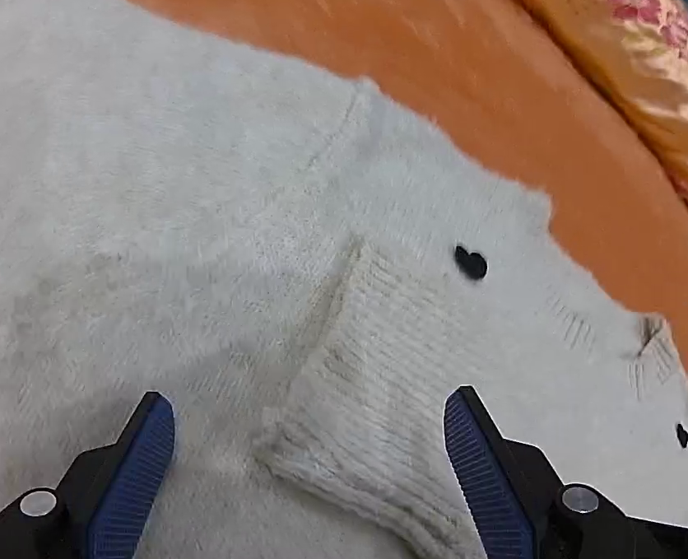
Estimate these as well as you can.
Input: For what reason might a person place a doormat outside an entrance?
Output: A doormat allows people to wipe dirt and moisture from their shoes before entering.
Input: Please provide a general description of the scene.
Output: A pale, fuzzy knitted garment decorated with small black hearts lies spread over an orange fabric surface. A shiny orange fabric with a pink floral pattern is visible in the upper right corner. Two black gripper fingers with ridged blue pads extend into view from the bottom.
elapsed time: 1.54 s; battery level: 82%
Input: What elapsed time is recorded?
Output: The recorded elapsed time is 1.54 s.
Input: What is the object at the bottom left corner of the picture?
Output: It appears to be one of the gripper's fingers, black with a ridged blue pad.
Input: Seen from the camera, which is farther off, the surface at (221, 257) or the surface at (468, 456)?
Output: The surface at (221, 257).
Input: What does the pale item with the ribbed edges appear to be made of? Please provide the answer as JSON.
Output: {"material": "soft knitted fabric"}
